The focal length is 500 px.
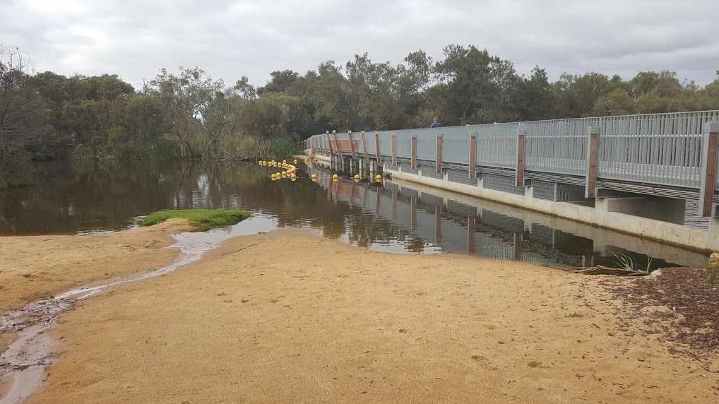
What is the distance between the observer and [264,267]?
29.5 feet

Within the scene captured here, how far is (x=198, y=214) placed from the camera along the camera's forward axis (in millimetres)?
15914

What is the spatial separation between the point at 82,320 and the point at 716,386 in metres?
6.71

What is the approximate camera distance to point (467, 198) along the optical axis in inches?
815

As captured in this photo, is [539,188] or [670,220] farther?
[539,188]

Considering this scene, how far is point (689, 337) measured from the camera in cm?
460

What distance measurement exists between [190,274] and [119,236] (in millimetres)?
4994

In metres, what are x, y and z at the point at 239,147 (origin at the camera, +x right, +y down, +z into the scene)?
(-13.32, -5.98, 55.31)

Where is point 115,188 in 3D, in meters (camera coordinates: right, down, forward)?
(-13.56, -0.73, 27.80)

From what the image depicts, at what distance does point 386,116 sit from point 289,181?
3251 cm

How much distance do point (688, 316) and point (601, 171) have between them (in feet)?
29.7

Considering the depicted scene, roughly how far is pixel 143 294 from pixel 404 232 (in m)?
8.16

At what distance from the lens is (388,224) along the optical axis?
1553 cm

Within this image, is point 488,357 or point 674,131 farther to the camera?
point 674,131

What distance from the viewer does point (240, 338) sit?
5.28m

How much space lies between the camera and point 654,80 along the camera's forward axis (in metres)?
58.1

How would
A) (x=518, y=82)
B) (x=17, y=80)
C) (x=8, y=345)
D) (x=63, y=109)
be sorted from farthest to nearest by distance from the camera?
(x=63, y=109), (x=518, y=82), (x=17, y=80), (x=8, y=345)

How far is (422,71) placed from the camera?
67313mm

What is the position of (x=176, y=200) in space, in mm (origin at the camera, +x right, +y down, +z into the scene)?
(-8037, -47, 22015)

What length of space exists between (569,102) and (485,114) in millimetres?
11872

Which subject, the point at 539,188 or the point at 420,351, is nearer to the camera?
the point at 420,351

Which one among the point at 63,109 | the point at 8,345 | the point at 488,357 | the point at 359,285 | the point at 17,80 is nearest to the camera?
the point at 488,357

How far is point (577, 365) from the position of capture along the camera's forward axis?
14.1 ft
